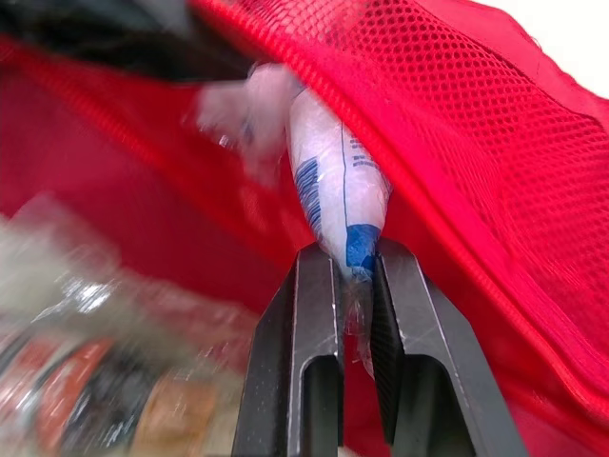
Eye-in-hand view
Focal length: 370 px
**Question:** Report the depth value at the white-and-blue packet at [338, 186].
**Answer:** 8.2 centimeters

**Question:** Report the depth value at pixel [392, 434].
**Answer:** 6.7 centimeters

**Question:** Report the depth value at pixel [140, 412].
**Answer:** 9.2 centimeters

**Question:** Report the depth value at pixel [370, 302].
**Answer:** 7.7 centimeters

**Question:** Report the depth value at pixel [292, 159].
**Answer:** 9.3 centimeters

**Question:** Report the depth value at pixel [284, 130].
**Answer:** 10.6 centimeters

